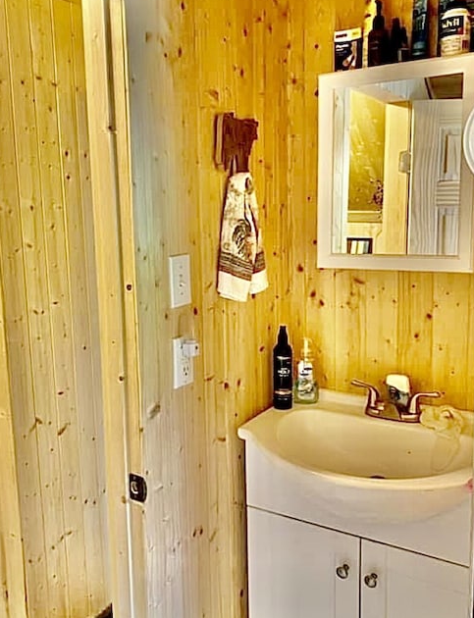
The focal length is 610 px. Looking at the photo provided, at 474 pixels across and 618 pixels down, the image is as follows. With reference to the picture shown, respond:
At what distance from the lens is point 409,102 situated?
5.55 feet

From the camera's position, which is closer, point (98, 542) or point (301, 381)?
point (301, 381)

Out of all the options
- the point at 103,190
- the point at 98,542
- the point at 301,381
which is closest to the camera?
the point at 103,190

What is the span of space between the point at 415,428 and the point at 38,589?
4.65ft

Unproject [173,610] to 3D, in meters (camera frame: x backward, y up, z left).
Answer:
(-1.58, -0.78, 0.17)

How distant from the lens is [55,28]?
2.04 meters

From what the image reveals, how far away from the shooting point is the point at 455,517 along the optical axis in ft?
4.82

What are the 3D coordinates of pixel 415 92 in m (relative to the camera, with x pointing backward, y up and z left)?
(-1.68, 0.59, -0.49)

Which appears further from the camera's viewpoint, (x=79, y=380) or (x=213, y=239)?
(x=79, y=380)

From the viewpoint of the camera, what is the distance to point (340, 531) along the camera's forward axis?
1630 millimetres

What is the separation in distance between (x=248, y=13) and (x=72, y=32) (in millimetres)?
714

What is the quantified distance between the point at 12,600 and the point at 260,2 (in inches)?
84.2

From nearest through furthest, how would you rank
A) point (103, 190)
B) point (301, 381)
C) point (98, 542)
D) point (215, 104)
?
point (103, 190) < point (215, 104) < point (301, 381) < point (98, 542)

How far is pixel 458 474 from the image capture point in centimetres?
149

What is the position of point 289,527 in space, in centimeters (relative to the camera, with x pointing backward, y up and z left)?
(-171, -61, -15)

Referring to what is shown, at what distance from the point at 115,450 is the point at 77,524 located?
994mm

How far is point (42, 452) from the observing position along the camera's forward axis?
211 centimetres

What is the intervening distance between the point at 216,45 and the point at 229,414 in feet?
3.35

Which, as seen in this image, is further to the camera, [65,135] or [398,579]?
[65,135]

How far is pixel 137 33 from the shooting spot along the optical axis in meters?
1.33

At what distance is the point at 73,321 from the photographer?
2.18 metres

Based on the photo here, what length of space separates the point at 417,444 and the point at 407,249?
56 centimetres

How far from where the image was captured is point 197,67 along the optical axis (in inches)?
60.6
